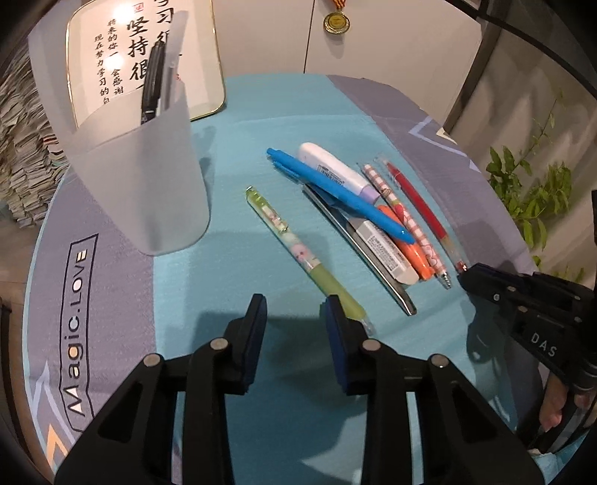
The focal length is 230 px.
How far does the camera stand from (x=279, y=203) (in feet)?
0.564

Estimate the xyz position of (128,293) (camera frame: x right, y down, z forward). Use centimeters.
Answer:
(-11.7, 3.4, 12.1)

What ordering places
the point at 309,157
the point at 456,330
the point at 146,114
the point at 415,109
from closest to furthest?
the point at 146,114, the point at 456,330, the point at 309,157, the point at 415,109

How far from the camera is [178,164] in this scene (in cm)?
10.0

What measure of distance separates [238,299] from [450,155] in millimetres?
317

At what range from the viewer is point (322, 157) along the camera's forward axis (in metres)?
0.172

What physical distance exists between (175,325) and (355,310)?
0.111 meters

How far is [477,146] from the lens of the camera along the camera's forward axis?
0.593 m

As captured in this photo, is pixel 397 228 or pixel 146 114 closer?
pixel 146 114

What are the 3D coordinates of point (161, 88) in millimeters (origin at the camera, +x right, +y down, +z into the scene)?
(-78, -88, 89)

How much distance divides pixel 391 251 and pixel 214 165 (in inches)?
6.43

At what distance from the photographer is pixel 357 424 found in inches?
3.86

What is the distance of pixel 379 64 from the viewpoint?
454 millimetres

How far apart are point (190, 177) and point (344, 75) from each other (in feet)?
1.923

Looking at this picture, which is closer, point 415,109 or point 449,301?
point 449,301

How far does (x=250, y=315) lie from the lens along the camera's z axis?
0.318ft

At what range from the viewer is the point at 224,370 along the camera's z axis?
66 millimetres

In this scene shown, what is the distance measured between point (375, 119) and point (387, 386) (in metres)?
0.306

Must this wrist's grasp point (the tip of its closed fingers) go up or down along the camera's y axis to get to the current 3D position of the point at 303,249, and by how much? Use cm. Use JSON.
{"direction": "up", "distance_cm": 3.1}

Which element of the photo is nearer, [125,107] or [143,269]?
[125,107]

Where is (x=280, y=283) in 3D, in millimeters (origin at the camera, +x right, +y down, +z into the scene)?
(-12, 25, 140)

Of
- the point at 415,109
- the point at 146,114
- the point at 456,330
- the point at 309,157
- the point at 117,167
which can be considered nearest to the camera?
the point at 117,167

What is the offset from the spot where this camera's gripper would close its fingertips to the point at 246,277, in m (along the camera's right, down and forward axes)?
(-0.033, -0.013, 0.009)

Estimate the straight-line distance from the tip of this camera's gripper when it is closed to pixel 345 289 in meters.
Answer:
0.032

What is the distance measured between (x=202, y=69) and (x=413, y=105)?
1.175 feet

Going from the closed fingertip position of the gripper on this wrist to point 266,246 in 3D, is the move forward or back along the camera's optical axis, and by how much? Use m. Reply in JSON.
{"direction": "forward", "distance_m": 0.022}

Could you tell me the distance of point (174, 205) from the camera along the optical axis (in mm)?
113
